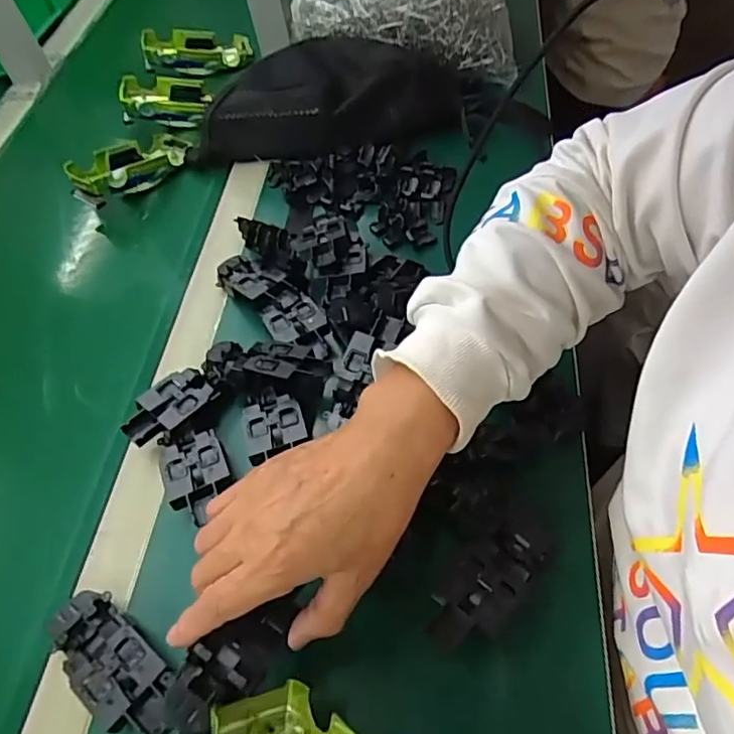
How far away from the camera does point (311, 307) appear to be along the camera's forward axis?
0.477 m

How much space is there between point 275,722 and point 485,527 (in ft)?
0.537

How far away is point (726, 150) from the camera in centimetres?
25.7

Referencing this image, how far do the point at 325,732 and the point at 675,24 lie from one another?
48.49 inches

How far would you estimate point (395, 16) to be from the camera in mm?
648

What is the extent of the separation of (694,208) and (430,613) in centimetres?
25.6

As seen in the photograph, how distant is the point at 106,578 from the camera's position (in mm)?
391

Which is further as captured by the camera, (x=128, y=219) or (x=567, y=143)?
(x=128, y=219)

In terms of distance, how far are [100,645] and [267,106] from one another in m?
0.502

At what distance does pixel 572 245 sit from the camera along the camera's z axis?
0.315 meters

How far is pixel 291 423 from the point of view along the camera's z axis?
1.346ft

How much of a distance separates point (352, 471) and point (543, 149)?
1.550 feet

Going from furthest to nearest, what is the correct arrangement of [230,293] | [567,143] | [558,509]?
[230,293], [558,509], [567,143]

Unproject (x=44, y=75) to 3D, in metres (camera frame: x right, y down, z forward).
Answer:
(-0.445, -0.403, 0.827)

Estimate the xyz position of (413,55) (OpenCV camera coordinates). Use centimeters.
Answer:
(5.3, -34.7, 65.7)

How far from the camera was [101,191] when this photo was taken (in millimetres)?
596

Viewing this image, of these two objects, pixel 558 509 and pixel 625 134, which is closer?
pixel 625 134

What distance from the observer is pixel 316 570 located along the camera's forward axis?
10.75 inches

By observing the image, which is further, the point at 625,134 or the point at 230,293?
the point at 230,293

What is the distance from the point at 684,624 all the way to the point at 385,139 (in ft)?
1.738

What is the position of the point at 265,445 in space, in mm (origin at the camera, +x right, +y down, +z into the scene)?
(-71, 55, 402)

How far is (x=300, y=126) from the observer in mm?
601

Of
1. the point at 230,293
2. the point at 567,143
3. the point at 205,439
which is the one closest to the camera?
the point at 567,143
